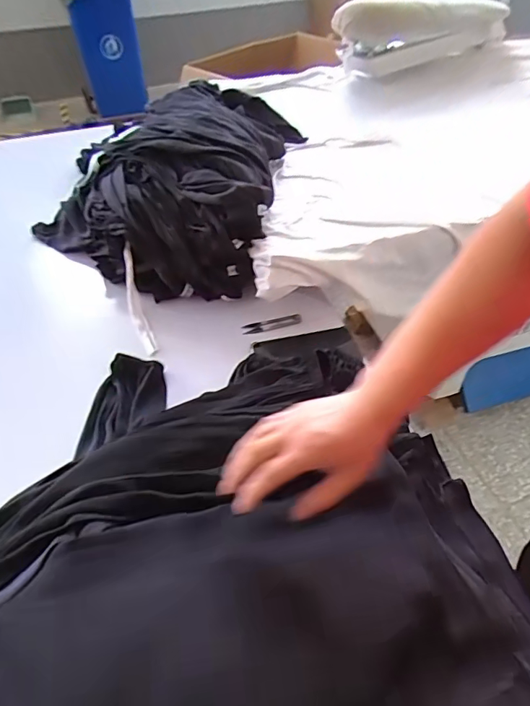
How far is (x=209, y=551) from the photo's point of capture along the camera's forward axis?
1.512 ft

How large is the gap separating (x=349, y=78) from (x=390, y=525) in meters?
1.247

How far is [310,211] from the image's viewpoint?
2.768 ft

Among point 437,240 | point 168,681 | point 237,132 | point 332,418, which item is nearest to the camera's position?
point 168,681

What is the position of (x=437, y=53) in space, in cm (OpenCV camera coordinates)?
(49.6, -85.8, 135.3)

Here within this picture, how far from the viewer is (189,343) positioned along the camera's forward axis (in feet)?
2.615

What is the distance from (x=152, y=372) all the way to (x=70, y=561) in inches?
12.89

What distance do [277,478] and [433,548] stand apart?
0.203 meters

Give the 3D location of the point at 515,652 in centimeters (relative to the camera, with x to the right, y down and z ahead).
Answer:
(24.2, 29.0, 45.7)

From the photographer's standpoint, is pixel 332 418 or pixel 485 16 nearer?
pixel 332 418

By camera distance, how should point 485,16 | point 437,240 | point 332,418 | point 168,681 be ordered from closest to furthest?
point 168,681
point 332,418
point 437,240
point 485,16

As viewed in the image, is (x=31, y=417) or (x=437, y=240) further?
(x=31, y=417)

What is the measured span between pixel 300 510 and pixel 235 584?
0.292 ft

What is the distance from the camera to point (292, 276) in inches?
29.25

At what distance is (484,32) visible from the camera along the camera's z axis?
55.82 inches

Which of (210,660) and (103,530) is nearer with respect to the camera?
(210,660)

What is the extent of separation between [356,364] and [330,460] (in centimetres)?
25.3

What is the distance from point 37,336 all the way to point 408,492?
4.058 ft

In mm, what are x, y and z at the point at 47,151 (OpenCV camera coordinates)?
(-558, -517, 1210)

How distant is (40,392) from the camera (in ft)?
5.044

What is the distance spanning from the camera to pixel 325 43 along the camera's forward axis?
2.358m

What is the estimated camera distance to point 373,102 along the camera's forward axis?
4.153 feet

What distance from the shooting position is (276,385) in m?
0.627
